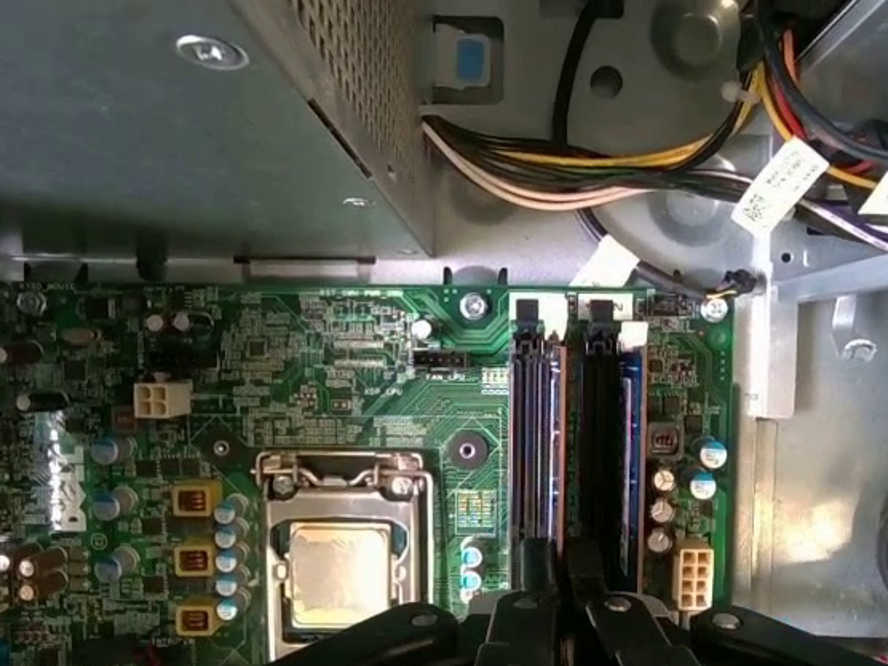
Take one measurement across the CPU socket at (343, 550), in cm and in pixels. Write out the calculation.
Actual span ≈ 5.0 cm
Endpoints: (265, 556), (432, 544)
Apparent span = √((432 - 265)² + (556 - 544)²) = 167 px
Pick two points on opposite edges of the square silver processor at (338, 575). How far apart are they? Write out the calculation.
Actual span ≈ 3.1 cm
Endpoints: (289, 575), (392, 575)
Apparent span = 392 - 289 = 103 px
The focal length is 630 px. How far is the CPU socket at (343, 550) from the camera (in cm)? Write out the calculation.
Distance = focal length · actual span / apparent span = 630 · 5.0 / 167 = 18.9 cm
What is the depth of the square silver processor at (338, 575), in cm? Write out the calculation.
Distance = focal length · actual span / apparent span = 630 · 3.1 / 103 = 19.0 cm
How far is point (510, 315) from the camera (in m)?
0.188
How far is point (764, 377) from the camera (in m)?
0.197
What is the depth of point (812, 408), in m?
0.209
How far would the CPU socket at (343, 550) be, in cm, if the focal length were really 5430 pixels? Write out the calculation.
Distance = focal length · actual span / apparent span = 5430 · 5.0 / 167 = 162.6 cm
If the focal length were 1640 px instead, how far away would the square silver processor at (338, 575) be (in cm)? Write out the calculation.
Distance = focal length · actual span / apparent span = 1640 · 3.1 / 103 = 49.4 cm
